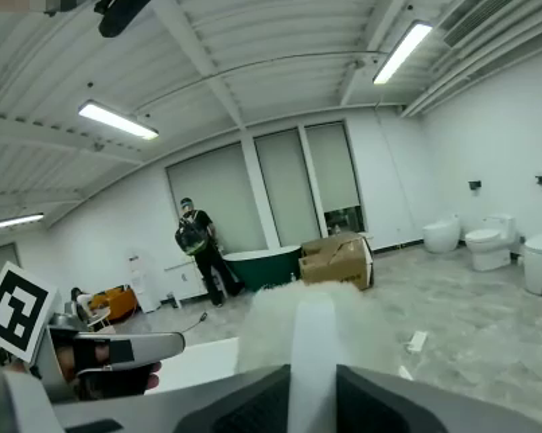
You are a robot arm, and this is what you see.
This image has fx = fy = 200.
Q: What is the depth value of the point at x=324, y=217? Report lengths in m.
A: 3.68 m
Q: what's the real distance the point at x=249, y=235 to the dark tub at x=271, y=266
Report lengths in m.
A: 0.95 m
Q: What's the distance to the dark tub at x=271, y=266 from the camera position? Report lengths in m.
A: 3.09 m
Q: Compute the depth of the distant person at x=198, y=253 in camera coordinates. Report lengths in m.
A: 3.08 m
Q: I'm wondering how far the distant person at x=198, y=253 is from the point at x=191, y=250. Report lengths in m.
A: 0.18 m
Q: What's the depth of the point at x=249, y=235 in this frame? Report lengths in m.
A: 3.85 m
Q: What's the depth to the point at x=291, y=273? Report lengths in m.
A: 3.05 m
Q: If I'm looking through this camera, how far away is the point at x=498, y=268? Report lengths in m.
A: 1.46 m
